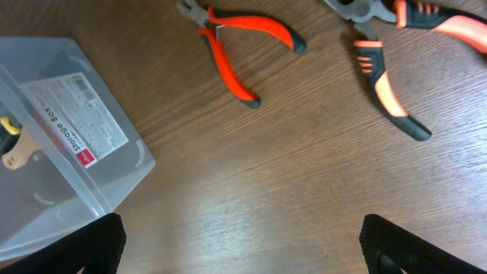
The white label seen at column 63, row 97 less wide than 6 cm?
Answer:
No
